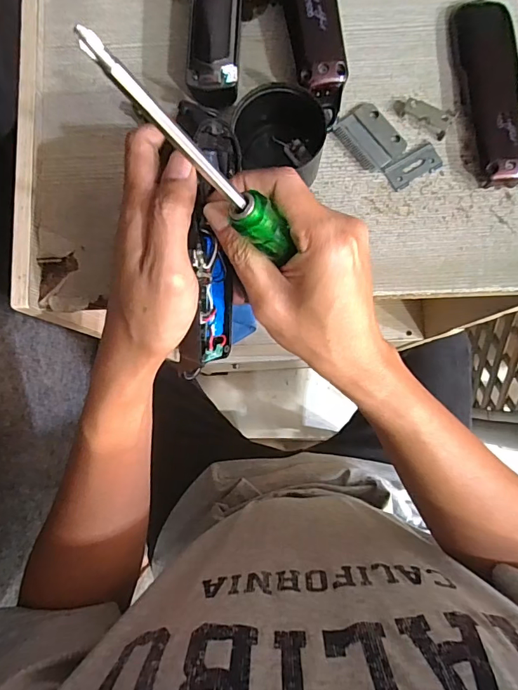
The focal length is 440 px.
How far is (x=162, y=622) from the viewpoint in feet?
0.926

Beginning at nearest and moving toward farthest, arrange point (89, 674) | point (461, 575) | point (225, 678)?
point (225, 678), point (89, 674), point (461, 575)

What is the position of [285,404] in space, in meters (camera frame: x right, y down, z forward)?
(0.073, 0.162, 1.181)

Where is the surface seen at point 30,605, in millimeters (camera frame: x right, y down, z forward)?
(-180, 205, 343)

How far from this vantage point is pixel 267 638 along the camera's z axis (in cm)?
25.5

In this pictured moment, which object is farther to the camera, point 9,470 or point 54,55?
point 9,470

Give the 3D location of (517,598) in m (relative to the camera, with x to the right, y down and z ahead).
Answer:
(0.183, 0.180, 0.309)

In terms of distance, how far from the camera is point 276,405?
1.180 m

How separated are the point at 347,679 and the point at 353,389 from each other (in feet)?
0.509

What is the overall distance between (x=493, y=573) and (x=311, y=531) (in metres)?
0.143

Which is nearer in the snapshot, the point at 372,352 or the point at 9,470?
the point at 372,352

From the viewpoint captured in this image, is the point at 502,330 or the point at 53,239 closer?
the point at 53,239

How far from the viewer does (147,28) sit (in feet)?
1.110

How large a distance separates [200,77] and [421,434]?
11.32 inches

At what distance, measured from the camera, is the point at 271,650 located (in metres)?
0.246

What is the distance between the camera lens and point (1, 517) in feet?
1.502

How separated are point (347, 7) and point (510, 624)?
43.7 cm

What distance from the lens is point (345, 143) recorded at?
321 millimetres

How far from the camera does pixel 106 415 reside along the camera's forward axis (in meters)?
0.282

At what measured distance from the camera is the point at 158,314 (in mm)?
245

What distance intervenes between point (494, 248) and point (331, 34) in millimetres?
185

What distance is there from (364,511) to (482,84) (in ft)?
1.220

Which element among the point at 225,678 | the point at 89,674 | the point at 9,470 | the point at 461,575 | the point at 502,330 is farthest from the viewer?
the point at 502,330
